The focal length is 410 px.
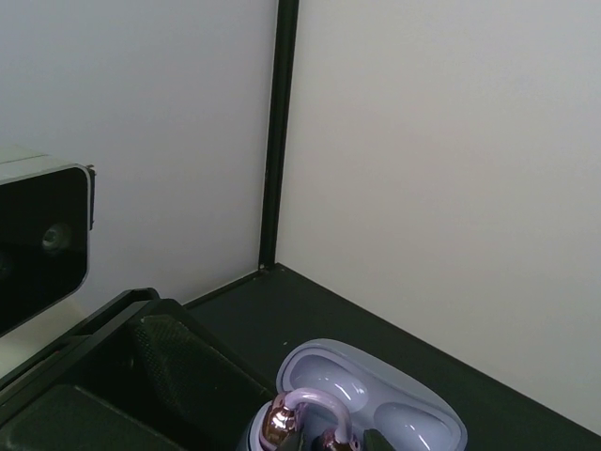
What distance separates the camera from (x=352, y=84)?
2.473 ft

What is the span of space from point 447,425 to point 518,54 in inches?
23.97

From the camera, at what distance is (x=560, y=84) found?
1.765 feet

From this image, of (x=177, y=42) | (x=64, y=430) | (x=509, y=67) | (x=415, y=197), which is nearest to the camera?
(x=64, y=430)

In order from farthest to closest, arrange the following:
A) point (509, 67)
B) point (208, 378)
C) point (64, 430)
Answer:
point (509, 67), point (208, 378), point (64, 430)

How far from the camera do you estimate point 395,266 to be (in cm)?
79.2

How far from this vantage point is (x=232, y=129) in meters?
0.818

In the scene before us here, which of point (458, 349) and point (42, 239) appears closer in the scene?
point (42, 239)

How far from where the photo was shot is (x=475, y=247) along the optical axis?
67.6 cm

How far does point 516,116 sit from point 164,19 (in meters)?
0.556

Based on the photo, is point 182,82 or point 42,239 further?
point 182,82

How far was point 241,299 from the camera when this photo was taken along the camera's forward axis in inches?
33.24

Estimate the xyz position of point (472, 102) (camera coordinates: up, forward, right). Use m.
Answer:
(0.191, 0.620, 0.270)

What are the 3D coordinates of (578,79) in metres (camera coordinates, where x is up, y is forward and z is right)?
(0.197, 0.523, 0.375)

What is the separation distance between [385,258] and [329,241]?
0.462ft

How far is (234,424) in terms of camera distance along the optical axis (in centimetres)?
13.0

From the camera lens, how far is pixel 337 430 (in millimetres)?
110

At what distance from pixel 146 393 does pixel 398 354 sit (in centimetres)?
66.6

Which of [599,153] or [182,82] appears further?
[182,82]

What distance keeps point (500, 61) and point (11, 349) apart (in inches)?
25.91

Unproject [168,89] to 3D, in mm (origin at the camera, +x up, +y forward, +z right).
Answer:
(225, 685, -218)

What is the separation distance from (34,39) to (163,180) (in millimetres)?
279

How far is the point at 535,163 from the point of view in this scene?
1.911 feet
